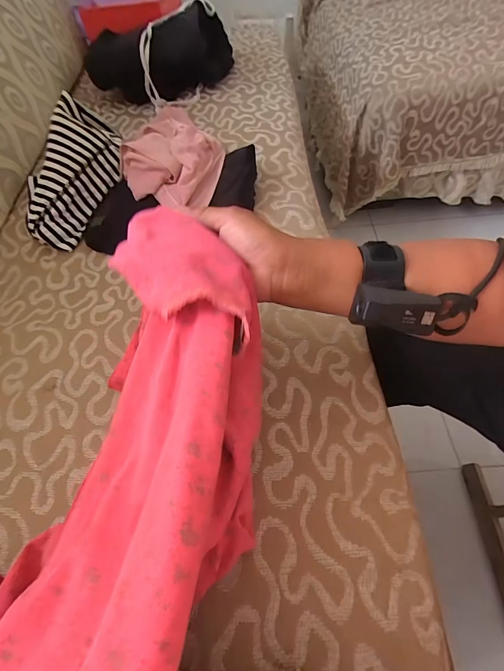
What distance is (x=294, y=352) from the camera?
0.410m

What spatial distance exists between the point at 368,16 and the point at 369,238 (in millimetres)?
581

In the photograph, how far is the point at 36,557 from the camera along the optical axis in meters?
0.281

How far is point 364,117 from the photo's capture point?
2.799ft

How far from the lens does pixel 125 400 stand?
0.274 metres

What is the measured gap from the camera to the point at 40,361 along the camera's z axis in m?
0.434

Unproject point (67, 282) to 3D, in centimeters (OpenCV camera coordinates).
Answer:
(-28.2, -8.0, 52.9)

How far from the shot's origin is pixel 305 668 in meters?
0.247

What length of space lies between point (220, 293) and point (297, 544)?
229 mm

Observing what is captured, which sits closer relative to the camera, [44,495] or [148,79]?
[44,495]

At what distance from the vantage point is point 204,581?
253 mm

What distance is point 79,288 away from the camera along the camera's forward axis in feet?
1.698

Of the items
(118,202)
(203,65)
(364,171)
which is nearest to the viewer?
(118,202)

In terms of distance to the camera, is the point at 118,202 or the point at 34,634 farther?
the point at 118,202

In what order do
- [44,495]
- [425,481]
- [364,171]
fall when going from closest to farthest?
[44,495], [425,481], [364,171]

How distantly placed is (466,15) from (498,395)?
41.88 inches

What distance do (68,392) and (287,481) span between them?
274mm

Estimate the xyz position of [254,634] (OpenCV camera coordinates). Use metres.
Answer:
(0.002, 0.238, 0.260)

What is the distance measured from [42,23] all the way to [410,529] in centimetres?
112.8

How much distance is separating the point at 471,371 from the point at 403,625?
0.269m

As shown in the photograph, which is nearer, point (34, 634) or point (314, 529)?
point (34, 634)

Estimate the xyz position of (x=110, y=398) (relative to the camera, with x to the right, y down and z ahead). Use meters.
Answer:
(-0.163, 0.073, 0.392)

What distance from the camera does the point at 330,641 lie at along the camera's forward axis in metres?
0.255
